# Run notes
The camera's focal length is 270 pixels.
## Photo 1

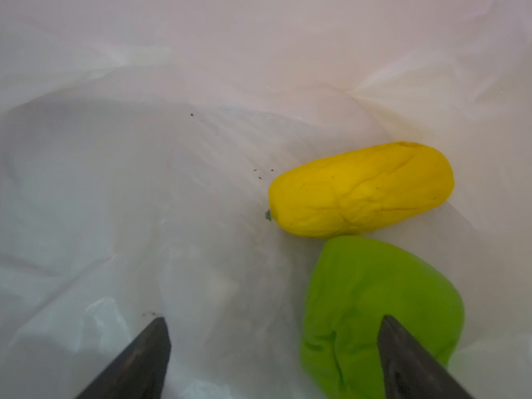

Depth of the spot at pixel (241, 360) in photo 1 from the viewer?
15.9 cm

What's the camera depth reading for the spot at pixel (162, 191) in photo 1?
18.4 cm

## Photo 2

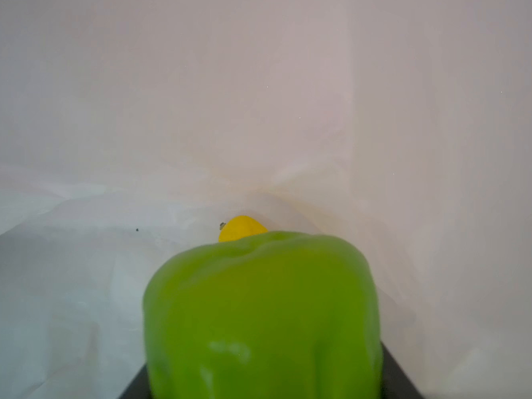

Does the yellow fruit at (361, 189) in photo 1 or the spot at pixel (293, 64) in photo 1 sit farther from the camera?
the spot at pixel (293, 64) in photo 1

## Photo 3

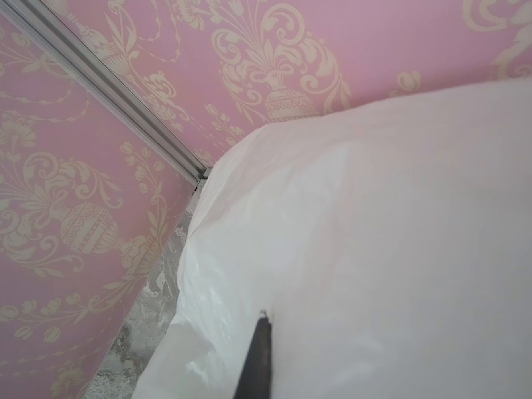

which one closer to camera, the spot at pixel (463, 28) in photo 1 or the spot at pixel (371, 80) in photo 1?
the spot at pixel (371, 80) in photo 1

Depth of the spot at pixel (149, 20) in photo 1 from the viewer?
23.1 cm

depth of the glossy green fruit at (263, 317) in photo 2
6.4 cm

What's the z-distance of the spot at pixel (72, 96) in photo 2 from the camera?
31.8 cm

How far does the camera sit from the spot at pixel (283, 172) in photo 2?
29.3 cm

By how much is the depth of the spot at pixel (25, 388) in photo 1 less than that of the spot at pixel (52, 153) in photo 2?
13.0 cm

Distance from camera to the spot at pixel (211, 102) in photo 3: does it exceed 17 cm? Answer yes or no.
yes

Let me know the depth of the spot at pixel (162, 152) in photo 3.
57.7 cm

